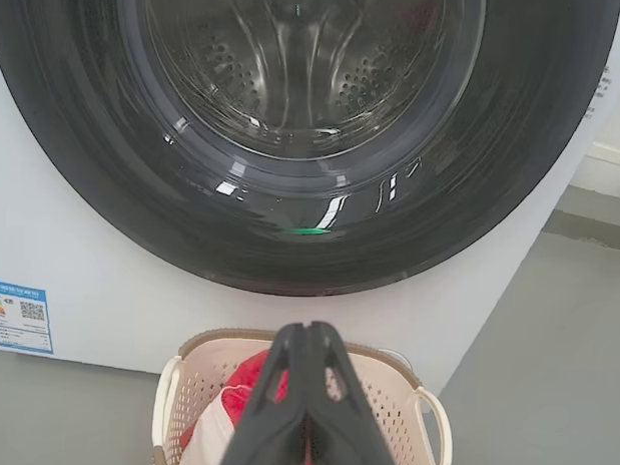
Depth check: which is nearer the camera, point (x=340, y=148) or point (x=77, y=4)?
point (x=77, y=4)
Depth check: which is nearer the camera, point (x=607, y=406) or point (x=567, y=223)?
point (x=607, y=406)
Depth check: which is nearer the camera, point (x=564, y=407) or point (x=250, y=94)?
point (x=250, y=94)
Next, the distance between point (x=567, y=223) and point (x=564, y=407). I need it in mm. Just the number.
782
What's the distance to point (x=479, y=236) from the camera position? I need it in mm. Just the number.
470
Calculate the distance from point (x=77, y=4) to point (x=607, y=406). I need it in mm. Just the number.
979
What is the direct line distance between point (x=479, y=236) and point (x=340, y=148)? I need it in mm. Just the number.
165
